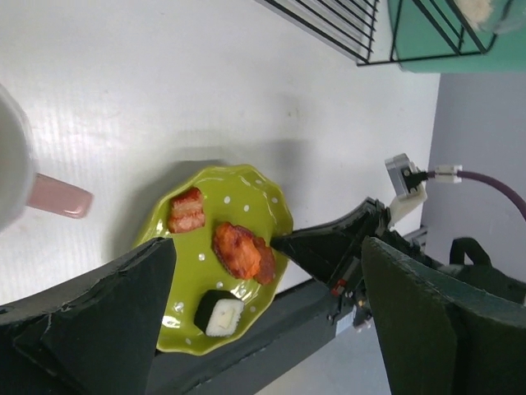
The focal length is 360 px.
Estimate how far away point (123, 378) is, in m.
0.099
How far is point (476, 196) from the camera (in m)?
0.797
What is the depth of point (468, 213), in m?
0.812
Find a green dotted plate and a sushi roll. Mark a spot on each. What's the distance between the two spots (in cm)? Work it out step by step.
Green dotted plate: pixel (244, 199), depth ≈ 37.2 cm
Sushi roll: pixel (220, 308), depth ≈ 35.3 cm
Difference across the image ≈ 11.0 cm
Depth difference = 37.2 − 35.3 = 1.9 cm
Straight-line distance = √(difference across the image² + depth difference²) = √(11.0² + 1.9²) = 11.2 cm
